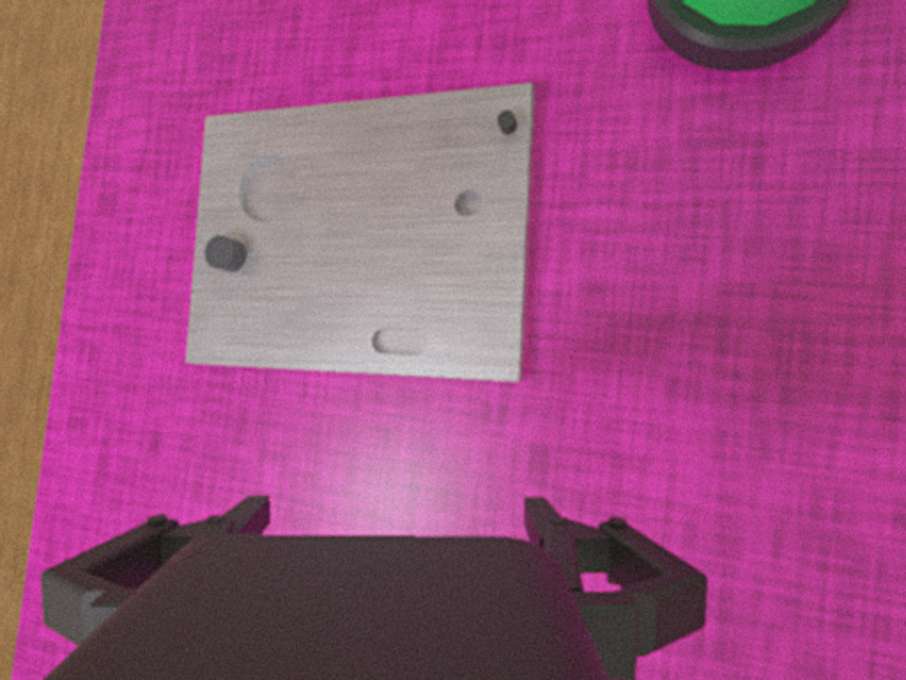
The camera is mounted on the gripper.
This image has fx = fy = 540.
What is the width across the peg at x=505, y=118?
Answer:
1 centimetre
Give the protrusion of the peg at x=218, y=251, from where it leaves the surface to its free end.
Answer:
1 centimetre
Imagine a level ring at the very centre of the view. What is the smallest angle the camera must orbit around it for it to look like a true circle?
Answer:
17 degrees
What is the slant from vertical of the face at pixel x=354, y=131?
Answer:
90 degrees
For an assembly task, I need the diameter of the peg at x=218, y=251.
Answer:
2 centimetres
